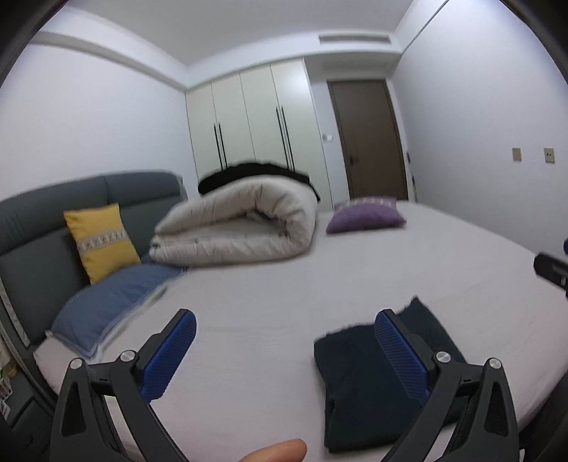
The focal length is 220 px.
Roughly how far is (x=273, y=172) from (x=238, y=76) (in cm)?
217.8

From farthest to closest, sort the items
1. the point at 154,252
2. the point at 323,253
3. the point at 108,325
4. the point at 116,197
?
the point at 116,197
the point at 154,252
the point at 323,253
the point at 108,325

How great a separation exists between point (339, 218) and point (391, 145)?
96.16 inches

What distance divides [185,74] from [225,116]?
99.6cm

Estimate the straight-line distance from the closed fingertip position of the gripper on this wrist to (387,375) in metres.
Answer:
0.26

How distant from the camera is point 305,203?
94.5cm

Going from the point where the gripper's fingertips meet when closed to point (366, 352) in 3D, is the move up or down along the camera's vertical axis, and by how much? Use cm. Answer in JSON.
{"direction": "down", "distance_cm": 14.6}

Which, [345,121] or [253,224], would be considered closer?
[253,224]

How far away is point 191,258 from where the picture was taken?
100.5 centimetres

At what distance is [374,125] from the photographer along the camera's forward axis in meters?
2.67

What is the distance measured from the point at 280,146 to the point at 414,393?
271.8 centimetres

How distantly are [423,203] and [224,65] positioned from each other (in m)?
3.29

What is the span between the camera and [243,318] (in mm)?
568

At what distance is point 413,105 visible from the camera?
205.4 cm

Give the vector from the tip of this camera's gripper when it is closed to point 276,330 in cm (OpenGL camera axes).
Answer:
(-1.9, -16.5, -36.4)

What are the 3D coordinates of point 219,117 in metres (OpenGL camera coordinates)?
(-0.835, 1.664, -2.382)

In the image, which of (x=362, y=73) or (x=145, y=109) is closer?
(x=145, y=109)

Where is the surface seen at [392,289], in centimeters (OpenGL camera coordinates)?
(29.9, -11.8, -54.1)

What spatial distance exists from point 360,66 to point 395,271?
3.27 metres

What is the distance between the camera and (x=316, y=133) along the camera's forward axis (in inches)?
92.84

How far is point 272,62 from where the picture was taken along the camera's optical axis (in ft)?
6.72

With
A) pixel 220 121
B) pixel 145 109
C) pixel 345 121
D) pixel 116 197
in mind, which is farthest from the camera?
pixel 345 121

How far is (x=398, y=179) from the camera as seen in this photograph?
9.262ft

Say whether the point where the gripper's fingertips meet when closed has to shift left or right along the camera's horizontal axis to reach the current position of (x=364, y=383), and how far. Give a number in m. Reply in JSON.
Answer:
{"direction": "right", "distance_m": 0.119}

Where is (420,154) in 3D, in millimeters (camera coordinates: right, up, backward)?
(1801, 1222, -2298)

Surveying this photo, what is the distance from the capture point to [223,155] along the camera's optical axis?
8.318 feet

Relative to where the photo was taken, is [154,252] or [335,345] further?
[154,252]
